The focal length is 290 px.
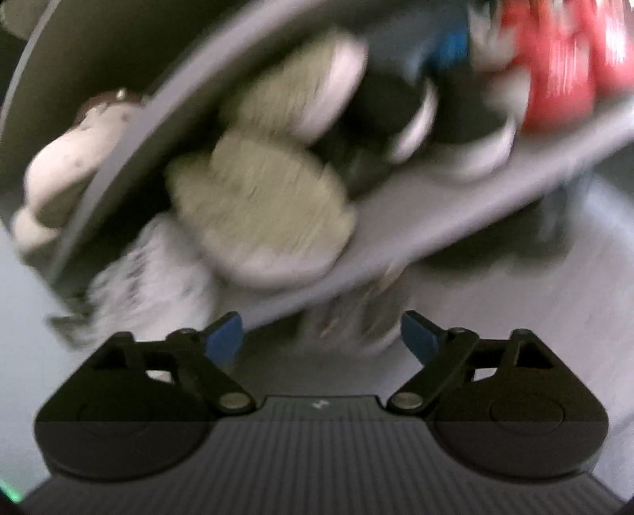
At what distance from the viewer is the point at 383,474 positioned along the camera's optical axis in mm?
39

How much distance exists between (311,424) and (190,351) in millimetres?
45

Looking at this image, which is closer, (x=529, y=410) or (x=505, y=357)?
(x=529, y=410)

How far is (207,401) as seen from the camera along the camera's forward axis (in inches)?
2.35

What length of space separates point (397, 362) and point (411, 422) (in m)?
0.311

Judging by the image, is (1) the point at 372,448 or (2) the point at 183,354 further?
(2) the point at 183,354

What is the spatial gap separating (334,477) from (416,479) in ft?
0.045

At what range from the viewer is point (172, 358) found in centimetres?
7.5

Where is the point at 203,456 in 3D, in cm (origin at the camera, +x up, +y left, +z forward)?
(-3.6, 2.2, 4.1)

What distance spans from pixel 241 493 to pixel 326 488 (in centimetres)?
1.4

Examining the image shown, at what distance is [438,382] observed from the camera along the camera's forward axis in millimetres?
65

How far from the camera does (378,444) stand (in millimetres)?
46

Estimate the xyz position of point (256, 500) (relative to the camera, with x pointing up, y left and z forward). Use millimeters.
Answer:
(-38, 11, 33)

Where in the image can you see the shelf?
(436, 214)

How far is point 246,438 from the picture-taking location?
0.047 m

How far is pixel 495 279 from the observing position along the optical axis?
12.87 inches

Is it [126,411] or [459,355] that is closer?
[126,411]

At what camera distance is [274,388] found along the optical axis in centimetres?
43.1
